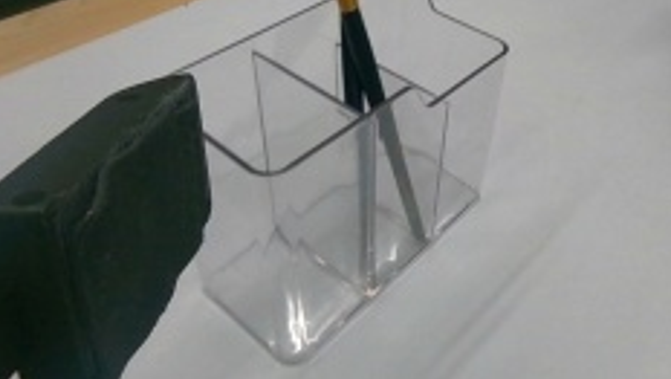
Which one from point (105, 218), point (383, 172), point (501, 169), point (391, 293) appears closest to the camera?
point (105, 218)

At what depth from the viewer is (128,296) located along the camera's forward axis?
81 mm

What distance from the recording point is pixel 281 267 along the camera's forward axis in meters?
0.206

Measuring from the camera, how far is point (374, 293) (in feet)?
0.870

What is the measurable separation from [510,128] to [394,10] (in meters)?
0.112

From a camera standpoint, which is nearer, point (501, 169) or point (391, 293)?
point (391, 293)

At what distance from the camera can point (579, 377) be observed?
0.778ft

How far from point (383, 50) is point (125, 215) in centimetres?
22.0

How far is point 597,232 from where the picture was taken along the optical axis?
28.7 cm

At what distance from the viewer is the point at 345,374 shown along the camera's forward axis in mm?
245

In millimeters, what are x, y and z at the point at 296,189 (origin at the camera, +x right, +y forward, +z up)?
(-11, 187, 0)

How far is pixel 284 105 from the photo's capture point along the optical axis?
22.9 cm

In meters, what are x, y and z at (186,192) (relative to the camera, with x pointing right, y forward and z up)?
(-0.021, 0.094, 0.000)

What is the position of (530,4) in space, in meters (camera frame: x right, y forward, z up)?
(0.145, 0.443, 0.138)

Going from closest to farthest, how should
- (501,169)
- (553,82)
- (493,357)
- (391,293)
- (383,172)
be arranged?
1. (383,172)
2. (493,357)
3. (391,293)
4. (501,169)
5. (553,82)

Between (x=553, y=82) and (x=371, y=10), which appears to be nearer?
(x=371, y=10)

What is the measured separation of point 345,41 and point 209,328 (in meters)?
0.126

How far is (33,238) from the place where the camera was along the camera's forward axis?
0.223 feet

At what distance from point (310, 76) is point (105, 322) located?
19.3cm

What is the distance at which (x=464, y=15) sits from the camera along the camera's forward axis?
43.1 cm

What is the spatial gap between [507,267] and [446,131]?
0.076m

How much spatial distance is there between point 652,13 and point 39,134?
0.409 meters

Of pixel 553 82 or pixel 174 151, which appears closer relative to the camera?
pixel 174 151
